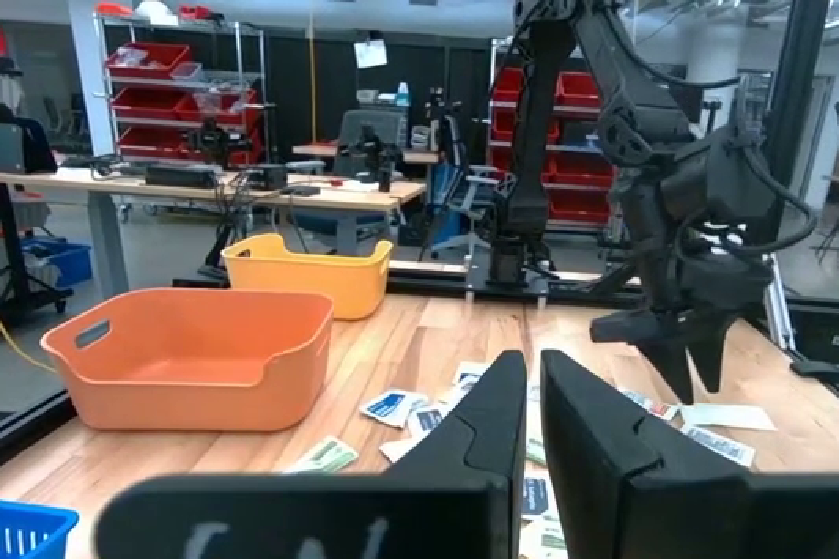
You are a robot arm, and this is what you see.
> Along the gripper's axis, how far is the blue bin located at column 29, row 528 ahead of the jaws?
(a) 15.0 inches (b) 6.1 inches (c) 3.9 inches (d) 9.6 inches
(c)
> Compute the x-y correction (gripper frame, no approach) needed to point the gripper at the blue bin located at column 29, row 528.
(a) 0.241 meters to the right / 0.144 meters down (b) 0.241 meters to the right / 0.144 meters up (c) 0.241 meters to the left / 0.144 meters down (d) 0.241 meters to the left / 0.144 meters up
(c)
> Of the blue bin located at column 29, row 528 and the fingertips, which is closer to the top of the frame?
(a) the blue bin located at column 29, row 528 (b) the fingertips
(b)
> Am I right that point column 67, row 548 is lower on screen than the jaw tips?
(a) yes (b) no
(a)
